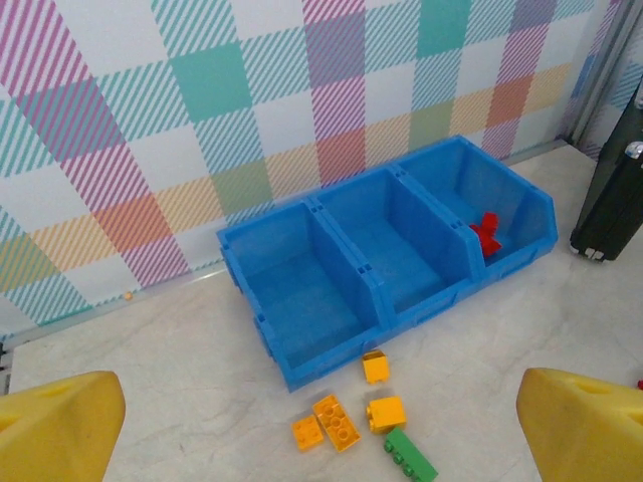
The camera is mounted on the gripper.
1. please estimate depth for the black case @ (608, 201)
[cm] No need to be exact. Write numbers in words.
Fifty-five centimetres.
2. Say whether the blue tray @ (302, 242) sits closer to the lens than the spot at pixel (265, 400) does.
No.
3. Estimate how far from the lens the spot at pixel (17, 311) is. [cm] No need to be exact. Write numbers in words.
Sixty-two centimetres.
